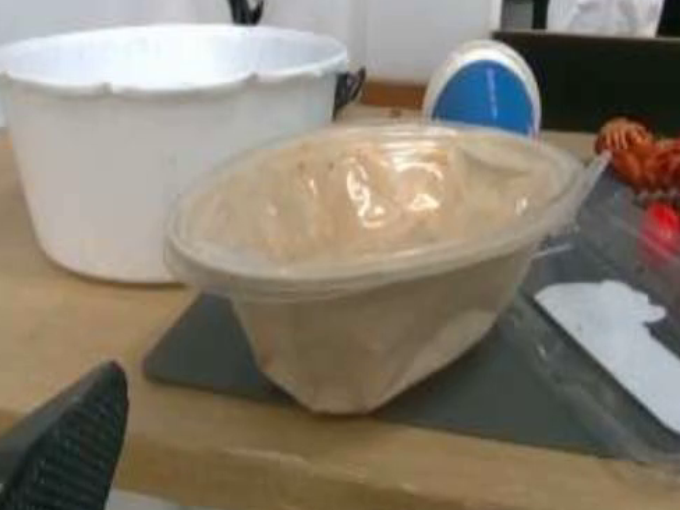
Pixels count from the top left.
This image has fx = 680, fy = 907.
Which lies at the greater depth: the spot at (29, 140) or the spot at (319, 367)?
spot at (29, 140)
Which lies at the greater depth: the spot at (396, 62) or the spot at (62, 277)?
spot at (396, 62)
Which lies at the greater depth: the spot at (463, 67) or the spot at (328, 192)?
spot at (463, 67)
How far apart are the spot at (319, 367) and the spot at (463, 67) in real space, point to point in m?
0.290
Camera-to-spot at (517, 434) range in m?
0.276
